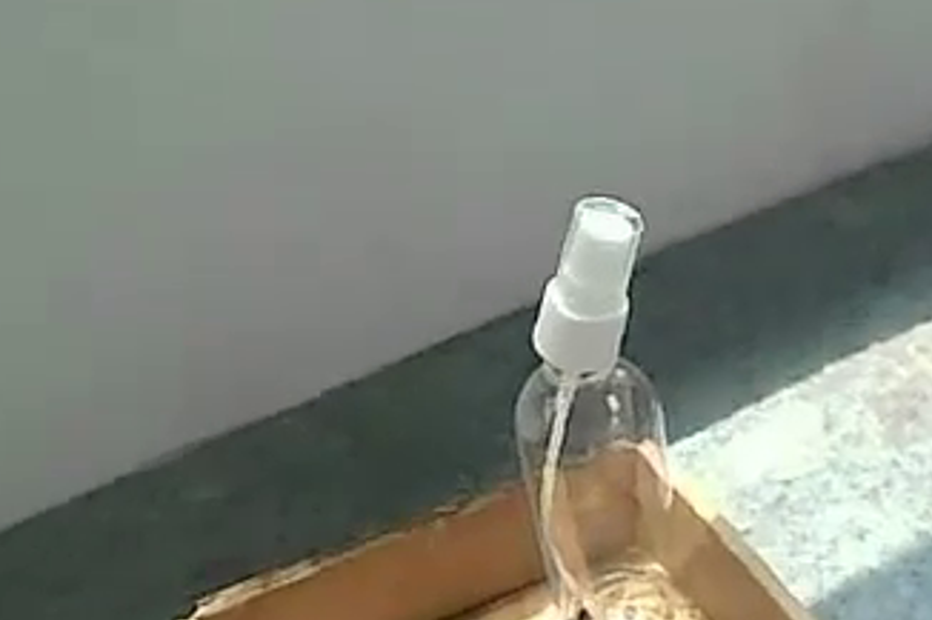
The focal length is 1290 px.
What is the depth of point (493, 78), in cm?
48.4
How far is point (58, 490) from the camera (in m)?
0.471
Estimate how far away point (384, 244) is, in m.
0.493
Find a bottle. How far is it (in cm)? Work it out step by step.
Pixel: (587, 415)
Opposite edges: (515, 433), (662, 416)
Apparent span = sqrt((662 - 515)^2 + (433 - 416)^2) = 148 px
True span ≈ 4.2 cm
Distance from the camera = focal length * true span / apparent span = 1290 * 4.2 / 148 = 36.6 cm
